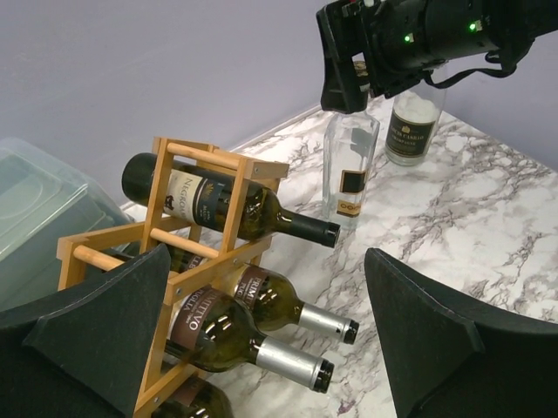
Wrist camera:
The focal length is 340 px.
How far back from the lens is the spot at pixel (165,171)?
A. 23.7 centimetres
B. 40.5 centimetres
B. 40.5 centimetres
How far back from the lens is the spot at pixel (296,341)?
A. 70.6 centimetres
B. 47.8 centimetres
B. 47.8 centimetres
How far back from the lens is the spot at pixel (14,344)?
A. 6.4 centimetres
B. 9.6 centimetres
A. 6.4 centimetres
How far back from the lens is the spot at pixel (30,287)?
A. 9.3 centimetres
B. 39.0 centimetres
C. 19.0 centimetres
B. 39.0 centimetres
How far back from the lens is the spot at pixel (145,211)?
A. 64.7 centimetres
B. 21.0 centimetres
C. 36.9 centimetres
A. 64.7 centimetres
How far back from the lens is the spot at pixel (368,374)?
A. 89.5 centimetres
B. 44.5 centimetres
B. 44.5 centimetres
